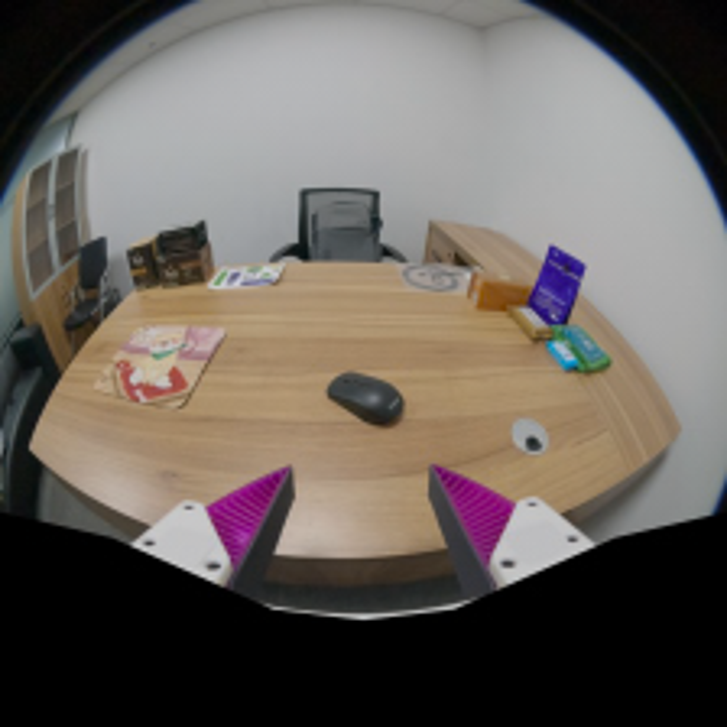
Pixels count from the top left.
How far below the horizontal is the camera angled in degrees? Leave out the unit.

41

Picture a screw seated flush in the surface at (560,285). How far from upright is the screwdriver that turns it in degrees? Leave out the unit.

82

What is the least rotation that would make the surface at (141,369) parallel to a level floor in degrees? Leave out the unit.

1

